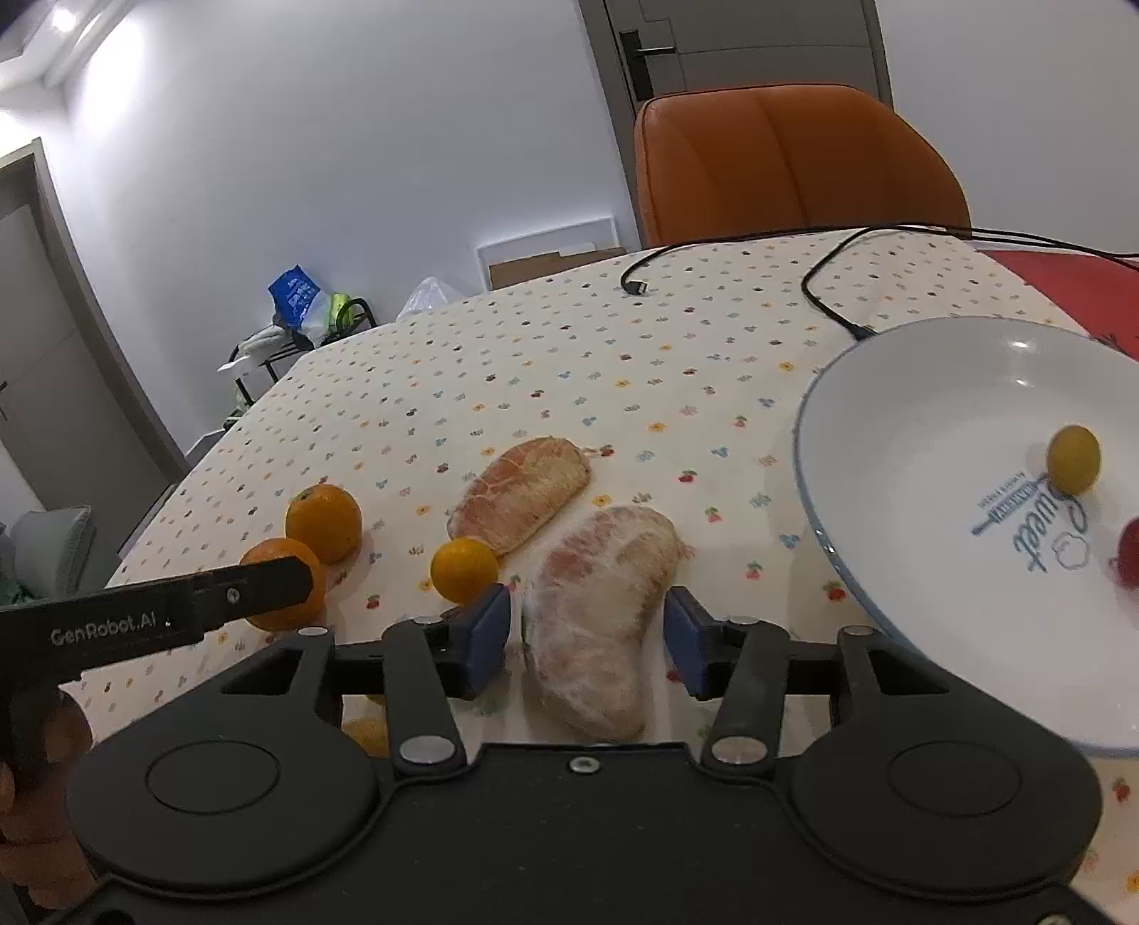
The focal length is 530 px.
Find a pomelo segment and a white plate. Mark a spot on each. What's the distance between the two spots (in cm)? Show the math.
Pomelo segment: at (599, 627), depth: about 13.5 cm
White plate: at (919, 442), depth: about 18.5 cm
Gap across the image: about 14.2 cm
Depth gap = 18.5 - 13.5 = 5.0 cm
Straight-line distance = sqrt(gap across the image^2 + depth gap^2) = sqrt(14.2^2 + 5.0^2) = 15.1 cm
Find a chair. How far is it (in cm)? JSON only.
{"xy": [791, 157], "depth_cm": 55.0}
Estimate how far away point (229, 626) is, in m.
0.215
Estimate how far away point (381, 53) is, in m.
1.199
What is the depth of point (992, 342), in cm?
18.8
